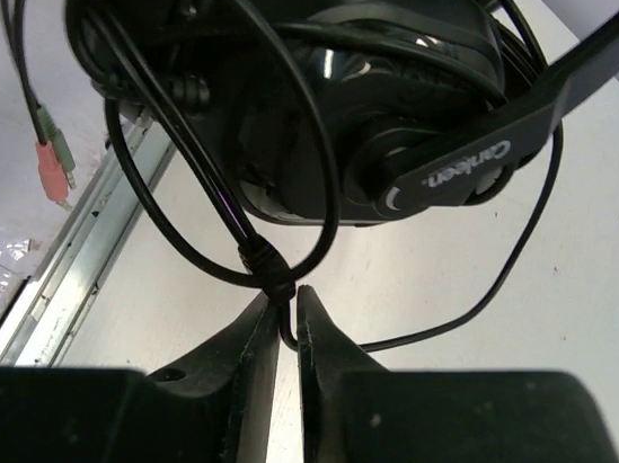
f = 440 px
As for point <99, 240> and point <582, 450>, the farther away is point <99, 240>.
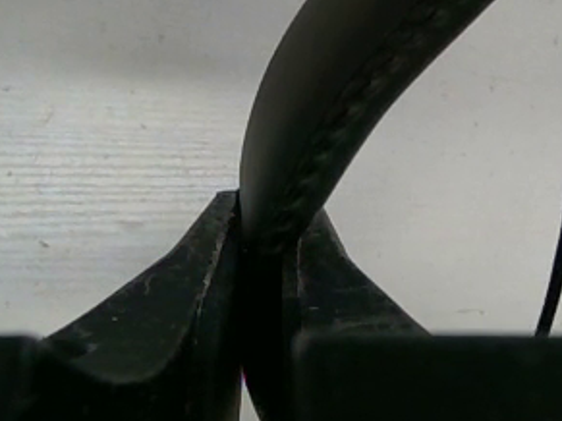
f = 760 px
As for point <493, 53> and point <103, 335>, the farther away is point <493, 53>.
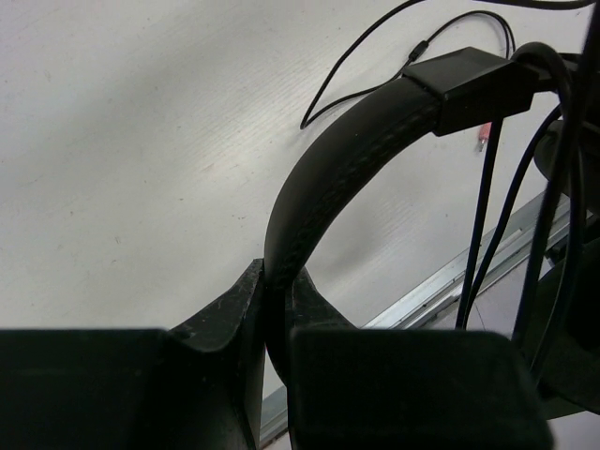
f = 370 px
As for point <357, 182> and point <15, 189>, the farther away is point <15, 189>.
